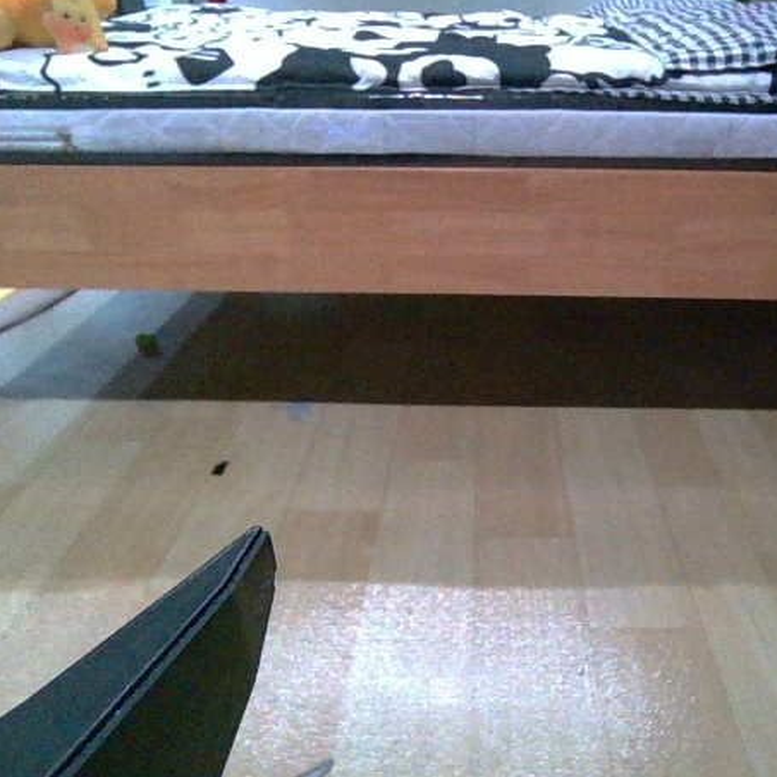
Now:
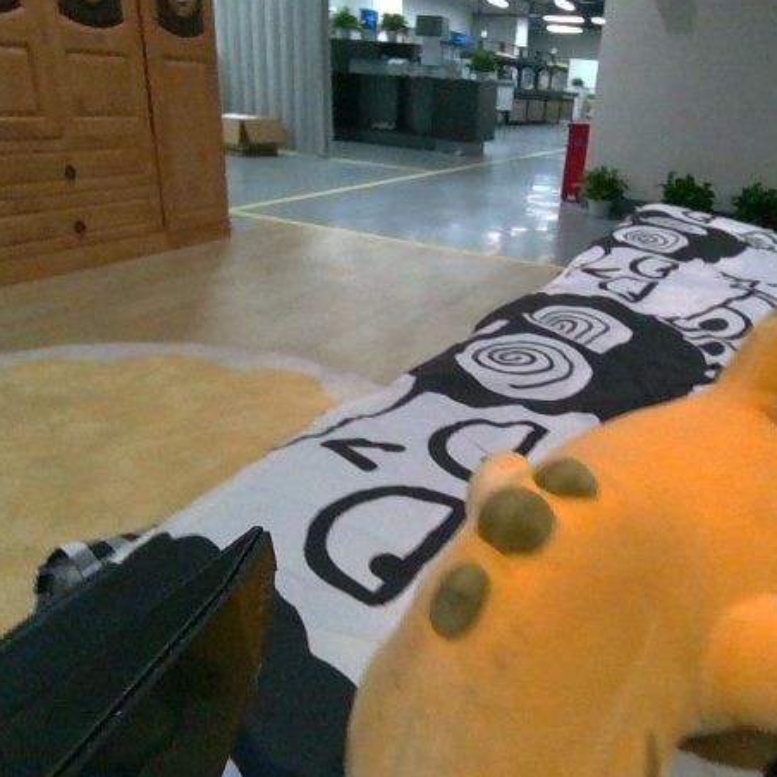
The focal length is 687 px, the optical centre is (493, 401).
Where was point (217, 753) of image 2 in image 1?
on the gripper
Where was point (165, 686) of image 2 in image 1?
on the gripper
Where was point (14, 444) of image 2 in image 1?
out of view
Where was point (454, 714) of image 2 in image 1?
out of view
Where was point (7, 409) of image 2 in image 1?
out of view
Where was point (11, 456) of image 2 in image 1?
out of view
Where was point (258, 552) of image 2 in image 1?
on the gripper
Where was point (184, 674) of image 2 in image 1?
on the gripper
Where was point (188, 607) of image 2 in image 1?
on the gripper
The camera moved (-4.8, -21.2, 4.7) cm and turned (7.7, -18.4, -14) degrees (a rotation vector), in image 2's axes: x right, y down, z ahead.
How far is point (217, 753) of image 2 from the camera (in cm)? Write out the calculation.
In image 1: it moves with the camera, so can't triangulate
Estimated depth: about 8.4 cm
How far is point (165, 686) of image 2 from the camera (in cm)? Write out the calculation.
In image 1: it moves with the camera, so can't triangulate
Estimated depth: about 7.2 cm
